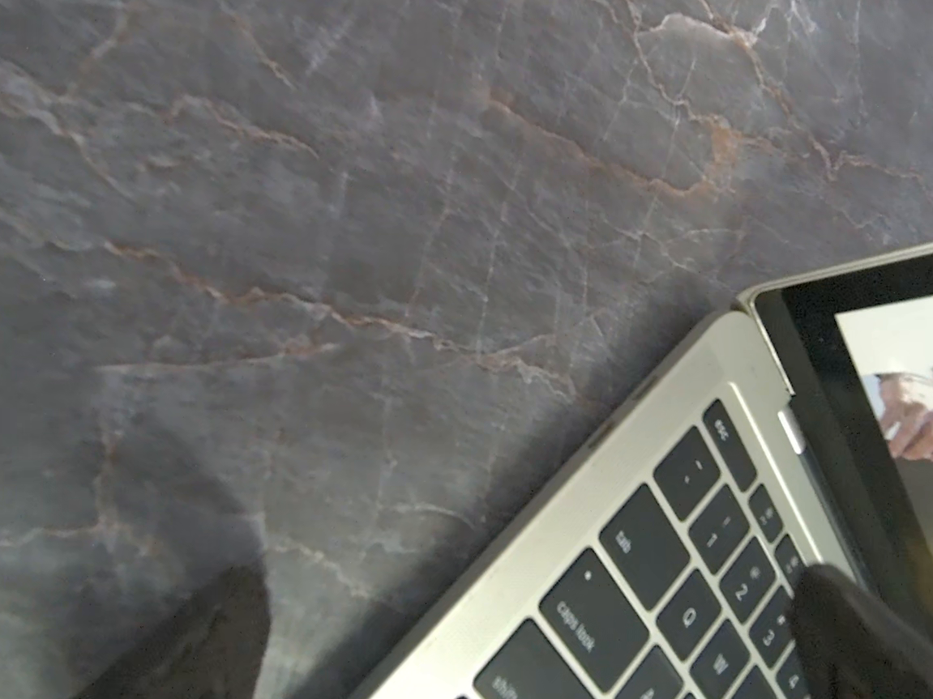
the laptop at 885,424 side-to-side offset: 9 centimetres to the right.
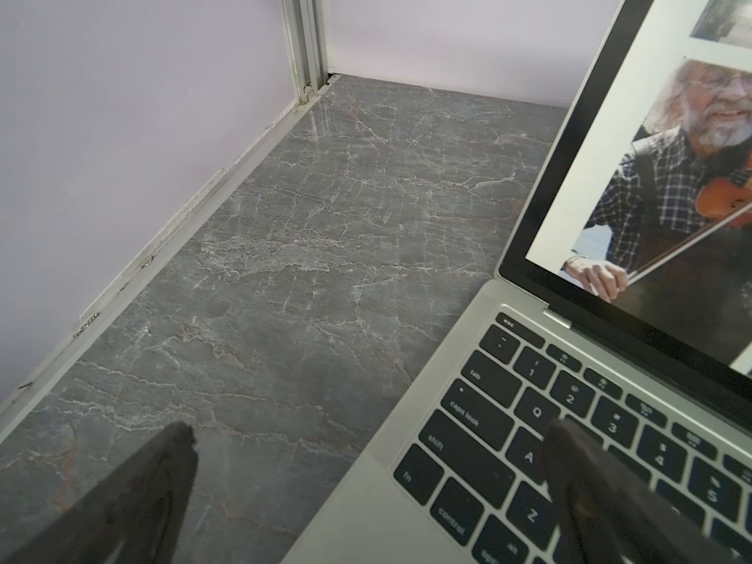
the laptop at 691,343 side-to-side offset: 16 centimetres to the right.
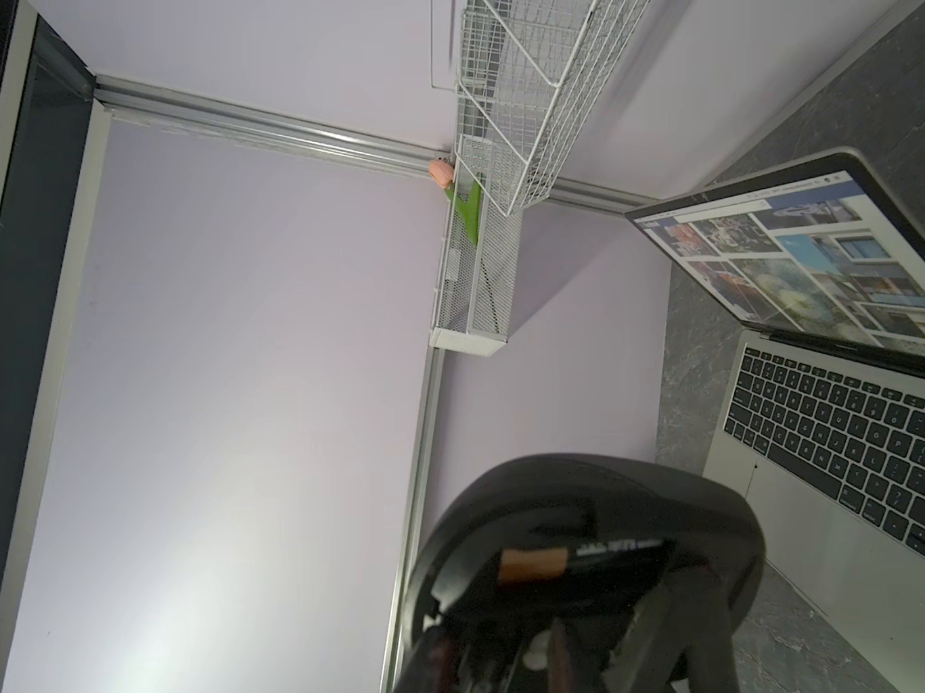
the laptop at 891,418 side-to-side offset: 31 centimetres to the right.
